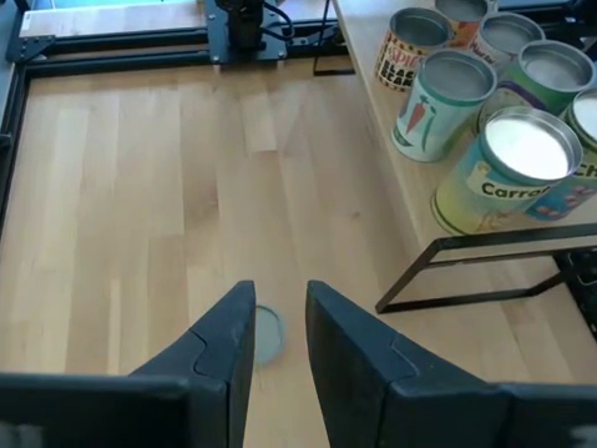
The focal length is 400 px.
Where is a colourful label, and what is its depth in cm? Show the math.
Position in the image: (480, 197)
Endpoints: (452, 171), (510, 217)
Span in pixels = √((510 − 452)² + (217 − 171)²) = 74 px
True span ≈ 5.7 cm
Distance from the camera = focal length × true span ÷ span in pixels = 400 × 5.7 ÷ 74 = 30.8 cm
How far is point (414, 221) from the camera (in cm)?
37.4
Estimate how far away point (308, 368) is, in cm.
45.5
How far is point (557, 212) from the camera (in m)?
0.353
